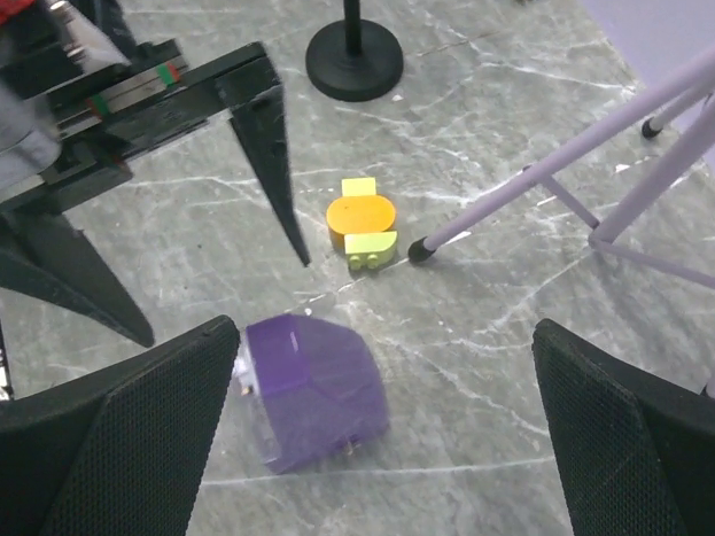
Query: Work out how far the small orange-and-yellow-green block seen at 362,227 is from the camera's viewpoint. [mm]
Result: 456 mm.
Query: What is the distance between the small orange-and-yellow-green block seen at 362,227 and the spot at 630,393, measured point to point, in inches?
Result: 14.9 in.
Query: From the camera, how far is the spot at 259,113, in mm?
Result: 191 mm.
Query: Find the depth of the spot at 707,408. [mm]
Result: 77 mm.
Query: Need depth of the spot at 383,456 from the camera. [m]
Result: 0.414 m.
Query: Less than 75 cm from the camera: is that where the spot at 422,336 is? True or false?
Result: True.
